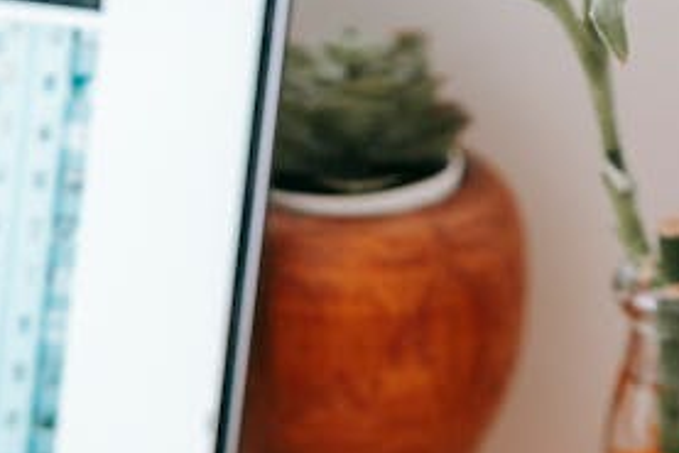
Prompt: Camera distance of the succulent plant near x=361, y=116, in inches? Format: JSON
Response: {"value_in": 58.3}

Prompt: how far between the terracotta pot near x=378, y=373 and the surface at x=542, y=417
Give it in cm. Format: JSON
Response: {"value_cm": 13.0}

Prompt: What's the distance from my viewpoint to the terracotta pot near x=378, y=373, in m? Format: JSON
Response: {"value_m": 1.492}

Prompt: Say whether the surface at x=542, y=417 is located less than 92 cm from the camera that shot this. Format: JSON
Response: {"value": false}

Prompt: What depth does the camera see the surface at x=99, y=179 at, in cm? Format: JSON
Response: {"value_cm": 146.7}

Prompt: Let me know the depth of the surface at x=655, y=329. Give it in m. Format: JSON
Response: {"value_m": 1.464}

